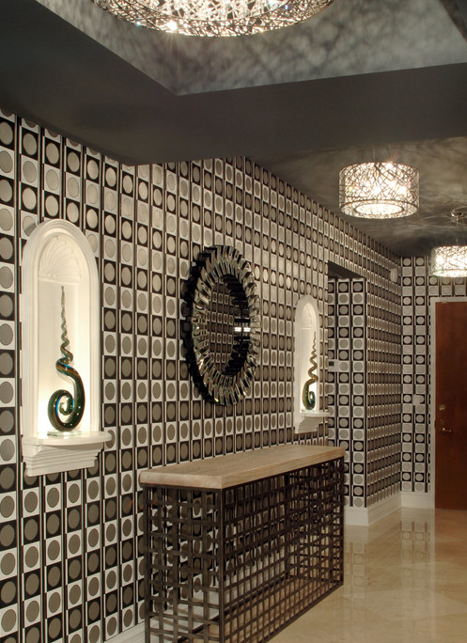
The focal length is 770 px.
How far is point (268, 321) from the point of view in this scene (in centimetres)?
545

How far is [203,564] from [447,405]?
554cm

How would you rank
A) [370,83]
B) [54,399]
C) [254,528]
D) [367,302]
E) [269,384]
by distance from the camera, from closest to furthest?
1. [370,83]
2. [54,399]
3. [254,528]
4. [269,384]
5. [367,302]

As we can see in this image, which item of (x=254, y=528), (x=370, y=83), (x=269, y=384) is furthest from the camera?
(x=269, y=384)

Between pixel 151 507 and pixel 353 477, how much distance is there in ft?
13.2

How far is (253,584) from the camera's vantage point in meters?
5.15

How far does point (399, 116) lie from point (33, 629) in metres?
2.69

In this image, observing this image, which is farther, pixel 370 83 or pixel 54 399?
pixel 54 399

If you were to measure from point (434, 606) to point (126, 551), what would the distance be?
7.28 feet

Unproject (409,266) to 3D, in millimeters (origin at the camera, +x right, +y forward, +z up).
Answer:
(2093, 9011, 655)

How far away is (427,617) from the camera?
476cm

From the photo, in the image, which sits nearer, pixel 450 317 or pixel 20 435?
pixel 20 435

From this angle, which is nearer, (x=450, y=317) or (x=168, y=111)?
(x=168, y=111)

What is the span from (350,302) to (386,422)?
4.97ft

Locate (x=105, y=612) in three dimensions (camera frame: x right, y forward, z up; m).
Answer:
(-0.61, 3.79, -1.40)

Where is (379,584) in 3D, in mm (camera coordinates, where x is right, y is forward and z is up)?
(1038, 5466, -1866)

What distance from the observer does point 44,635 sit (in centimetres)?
341

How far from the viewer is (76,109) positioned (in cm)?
319

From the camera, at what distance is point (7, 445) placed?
3213 mm

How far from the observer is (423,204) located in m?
6.43

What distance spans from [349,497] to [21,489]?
4.94 metres

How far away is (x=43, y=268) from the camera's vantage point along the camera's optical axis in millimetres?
3507

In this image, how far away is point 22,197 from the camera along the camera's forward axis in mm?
3339
